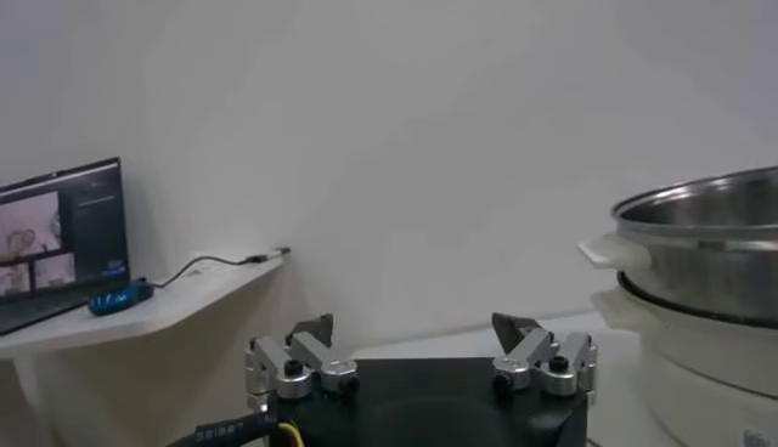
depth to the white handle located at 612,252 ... 14.4 inches.
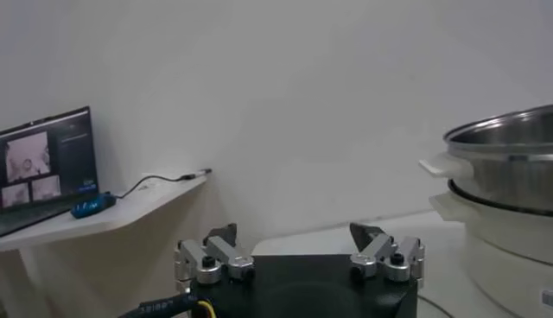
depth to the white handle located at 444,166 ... 14.2 inches.
